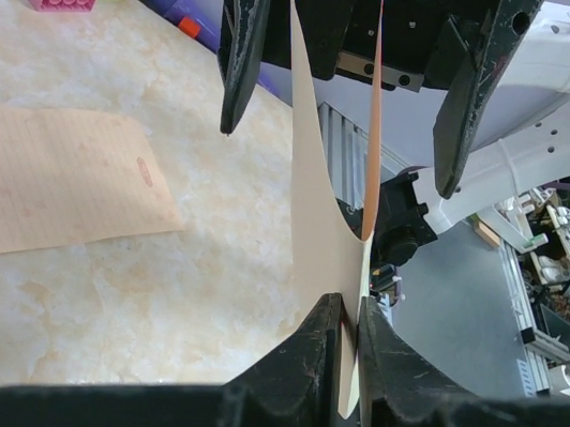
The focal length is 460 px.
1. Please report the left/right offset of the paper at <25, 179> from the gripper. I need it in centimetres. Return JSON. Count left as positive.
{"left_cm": 27.1}
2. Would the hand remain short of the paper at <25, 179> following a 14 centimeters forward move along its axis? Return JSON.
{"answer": true}
